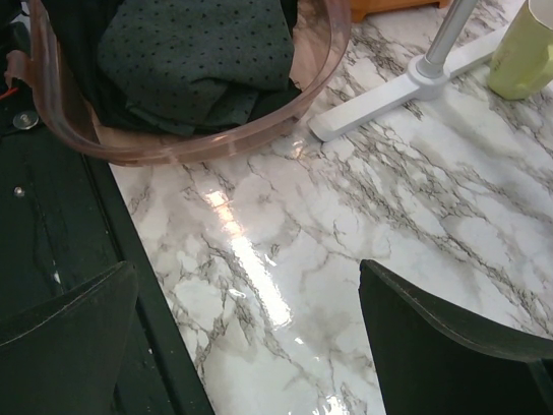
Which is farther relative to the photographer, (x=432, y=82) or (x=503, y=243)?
(x=432, y=82)

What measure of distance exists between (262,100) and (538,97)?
1.273ft

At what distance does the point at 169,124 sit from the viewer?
1.474 ft

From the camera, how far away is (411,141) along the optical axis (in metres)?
0.505

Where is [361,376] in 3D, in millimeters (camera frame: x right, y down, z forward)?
(79, 158, 370)

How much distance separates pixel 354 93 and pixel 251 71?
175mm

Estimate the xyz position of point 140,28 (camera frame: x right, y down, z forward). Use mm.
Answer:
(-154, -202, 450)

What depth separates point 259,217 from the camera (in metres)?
0.444

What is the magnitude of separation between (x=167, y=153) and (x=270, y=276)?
161 millimetres

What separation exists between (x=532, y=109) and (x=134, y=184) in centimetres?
52.3

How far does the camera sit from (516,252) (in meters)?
0.441

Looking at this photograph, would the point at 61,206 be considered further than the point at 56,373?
Yes

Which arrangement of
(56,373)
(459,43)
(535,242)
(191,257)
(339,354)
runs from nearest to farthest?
(56,373), (339,354), (191,257), (535,242), (459,43)

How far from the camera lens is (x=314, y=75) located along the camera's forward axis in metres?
0.541

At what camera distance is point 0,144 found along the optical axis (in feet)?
1.528

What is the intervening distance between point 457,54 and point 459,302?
13.67 inches

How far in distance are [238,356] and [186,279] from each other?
0.308 feet

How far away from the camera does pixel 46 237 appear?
415mm

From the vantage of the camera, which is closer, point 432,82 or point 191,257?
point 191,257

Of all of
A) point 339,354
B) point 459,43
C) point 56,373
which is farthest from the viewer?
point 459,43

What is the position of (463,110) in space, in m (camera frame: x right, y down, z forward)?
(0.246, -0.128, 0.535)

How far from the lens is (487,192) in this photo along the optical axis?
0.476 meters

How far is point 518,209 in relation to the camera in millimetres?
468
